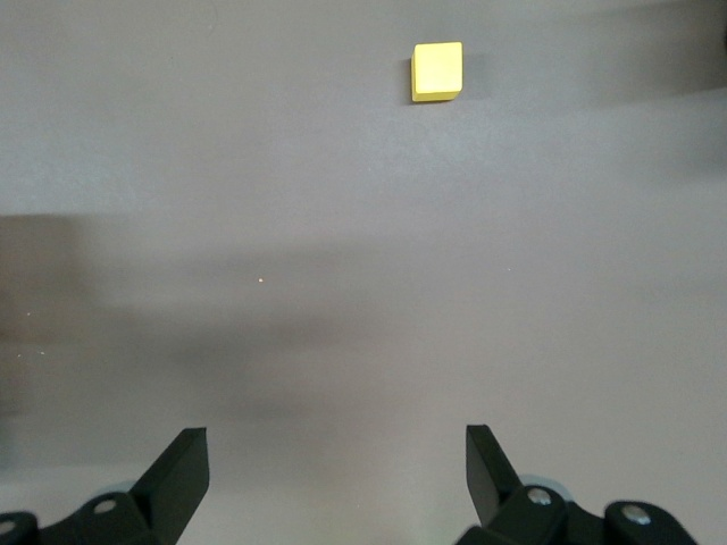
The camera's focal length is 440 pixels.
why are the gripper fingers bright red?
They aren't red, the gripper fingers are black.
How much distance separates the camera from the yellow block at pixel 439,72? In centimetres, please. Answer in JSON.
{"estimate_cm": 46}
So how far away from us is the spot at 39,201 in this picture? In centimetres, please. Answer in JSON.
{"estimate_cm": 54}
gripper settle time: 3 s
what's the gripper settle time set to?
The gripper settle time is 3 s.
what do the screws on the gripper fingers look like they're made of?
Shiny metal, probably steel
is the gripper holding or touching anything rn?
No, the gripper is empty and its fingers aren't touching any object.
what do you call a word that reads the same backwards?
A palindrome
